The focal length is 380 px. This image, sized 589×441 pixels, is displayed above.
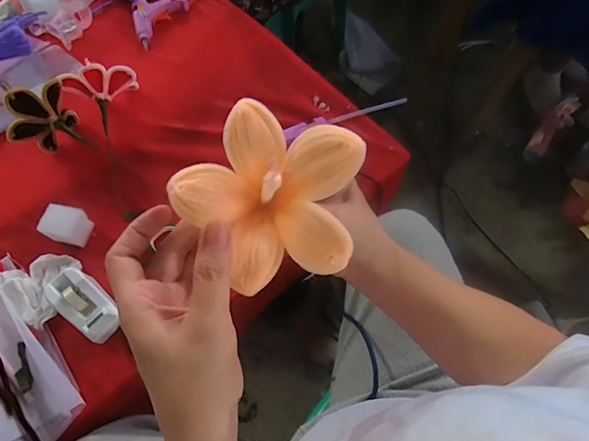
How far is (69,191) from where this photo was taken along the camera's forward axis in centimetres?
58.2

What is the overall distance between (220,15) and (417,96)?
0.800 meters

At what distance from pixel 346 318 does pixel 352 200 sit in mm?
268

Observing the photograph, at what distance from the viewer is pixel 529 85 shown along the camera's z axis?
4.211ft

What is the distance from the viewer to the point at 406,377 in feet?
1.468

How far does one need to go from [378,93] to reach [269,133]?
125.7 centimetres

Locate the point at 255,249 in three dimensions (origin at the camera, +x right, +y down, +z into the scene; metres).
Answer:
(-0.025, 0.018, 0.232)

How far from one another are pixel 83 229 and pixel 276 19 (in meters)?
0.802

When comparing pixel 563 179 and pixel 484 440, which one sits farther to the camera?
pixel 563 179

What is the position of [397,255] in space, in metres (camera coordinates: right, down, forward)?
(0.087, 0.030, 0.329)

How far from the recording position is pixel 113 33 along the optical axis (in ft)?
2.391

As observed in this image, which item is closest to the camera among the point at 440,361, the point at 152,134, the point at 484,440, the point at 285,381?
the point at 484,440

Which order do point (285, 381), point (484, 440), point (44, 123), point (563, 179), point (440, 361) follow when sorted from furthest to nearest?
point (563, 179), point (285, 381), point (44, 123), point (440, 361), point (484, 440)

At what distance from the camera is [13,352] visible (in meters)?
0.472

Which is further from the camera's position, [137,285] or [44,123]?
[44,123]

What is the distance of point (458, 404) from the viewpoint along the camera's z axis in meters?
0.246

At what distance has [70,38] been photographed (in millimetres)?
687

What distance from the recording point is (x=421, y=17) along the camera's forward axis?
1.642 metres

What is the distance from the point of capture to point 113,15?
746 mm

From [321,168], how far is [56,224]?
45.3 cm

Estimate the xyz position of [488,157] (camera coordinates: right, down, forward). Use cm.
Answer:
(60.8, -19.9, 123.0)

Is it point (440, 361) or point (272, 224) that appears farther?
point (440, 361)

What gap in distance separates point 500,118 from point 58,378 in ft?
4.525
